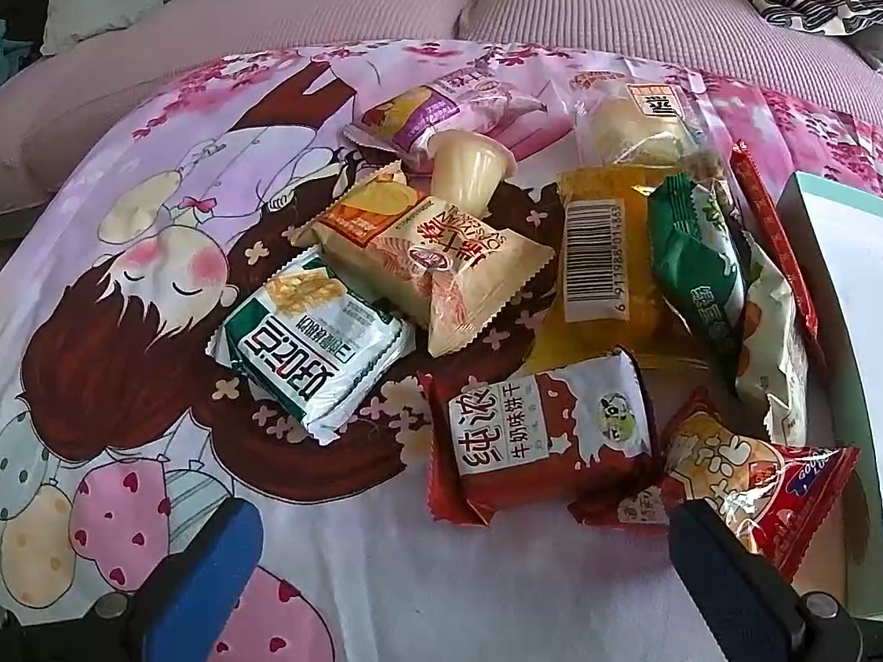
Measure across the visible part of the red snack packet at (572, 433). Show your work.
Real span ≈ 7.4 cm
Edges: (431, 452), (652, 423)
Span in pixels = sqrt((652 - 431)^2 + (452 - 423)^2) = 223 px
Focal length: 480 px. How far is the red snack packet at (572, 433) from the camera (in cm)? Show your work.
Distance from the camera = focal length * real span / span in pixels = 480 * 7.4 / 223 = 15.9 cm
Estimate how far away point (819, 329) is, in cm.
18.2
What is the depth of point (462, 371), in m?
0.196
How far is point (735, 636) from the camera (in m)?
0.071
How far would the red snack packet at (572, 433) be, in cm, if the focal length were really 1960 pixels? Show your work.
Distance from the camera = focal length * real span / span in pixels = 1960 * 7.4 / 223 = 65.0 cm
